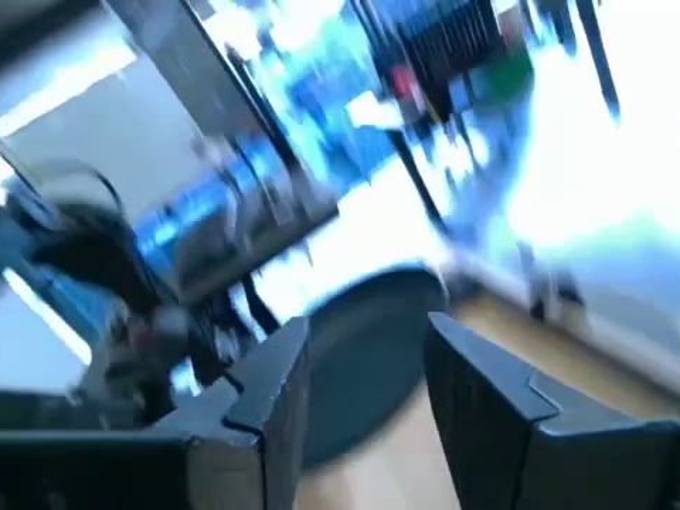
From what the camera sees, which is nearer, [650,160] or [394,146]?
[650,160]

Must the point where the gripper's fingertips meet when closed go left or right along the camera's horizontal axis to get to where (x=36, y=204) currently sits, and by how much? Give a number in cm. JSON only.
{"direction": "left", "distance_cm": 27.8}

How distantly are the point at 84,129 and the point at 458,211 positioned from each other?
2440 millimetres

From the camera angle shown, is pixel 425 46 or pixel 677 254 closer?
pixel 677 254

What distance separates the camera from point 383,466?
0.54 m

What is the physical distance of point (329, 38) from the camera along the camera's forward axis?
9.599ft

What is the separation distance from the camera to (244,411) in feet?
0.20

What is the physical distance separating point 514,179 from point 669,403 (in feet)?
8.65

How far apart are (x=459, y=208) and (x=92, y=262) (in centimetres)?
268.4

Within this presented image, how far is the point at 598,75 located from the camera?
308.3 cm

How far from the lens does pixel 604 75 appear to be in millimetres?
3056

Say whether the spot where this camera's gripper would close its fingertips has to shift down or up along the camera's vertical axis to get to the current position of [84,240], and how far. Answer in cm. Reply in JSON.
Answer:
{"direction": "up", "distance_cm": 3.4}

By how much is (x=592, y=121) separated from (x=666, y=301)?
5.855ft

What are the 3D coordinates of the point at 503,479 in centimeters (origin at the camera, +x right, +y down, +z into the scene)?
(2.4, 3.3, 6.8)

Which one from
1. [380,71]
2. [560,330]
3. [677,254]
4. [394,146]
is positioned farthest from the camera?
[394,146]

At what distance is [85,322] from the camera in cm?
330.4

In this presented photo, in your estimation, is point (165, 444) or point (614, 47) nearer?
point (165, 444)

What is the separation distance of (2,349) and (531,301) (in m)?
3.60

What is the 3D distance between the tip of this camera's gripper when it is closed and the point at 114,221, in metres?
0.44

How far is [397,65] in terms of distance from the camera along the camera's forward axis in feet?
8.42

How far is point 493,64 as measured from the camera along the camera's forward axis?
8.460 ft

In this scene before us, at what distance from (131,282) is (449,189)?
9.545ft

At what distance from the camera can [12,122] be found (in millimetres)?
2849

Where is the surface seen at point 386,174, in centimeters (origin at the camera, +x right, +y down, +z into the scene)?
(32.1, -56.4, 326.2)

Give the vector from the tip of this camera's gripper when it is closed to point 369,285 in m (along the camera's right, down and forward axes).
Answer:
(0.020, 0.009, 0.308)

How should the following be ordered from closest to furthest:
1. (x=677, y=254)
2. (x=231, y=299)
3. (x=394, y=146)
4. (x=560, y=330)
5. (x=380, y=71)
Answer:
(x=560, y=330) < (x=231, y=299) < (x=677, y=254) < (x=380, y=71) < (x=394, y=146)

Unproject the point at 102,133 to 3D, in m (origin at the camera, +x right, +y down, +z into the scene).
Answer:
(-1.539, -0.784, 2.903)
